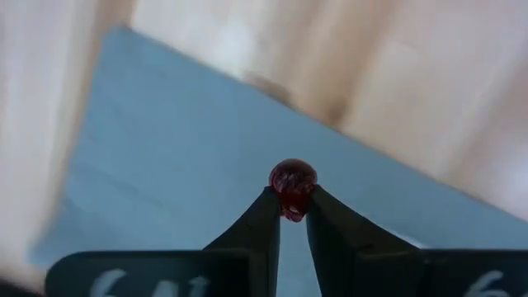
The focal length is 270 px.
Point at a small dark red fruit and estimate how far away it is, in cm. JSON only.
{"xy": [293, 183], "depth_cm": 9.9}
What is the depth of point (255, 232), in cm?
6.7
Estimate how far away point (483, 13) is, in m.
0.17
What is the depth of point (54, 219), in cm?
25.1
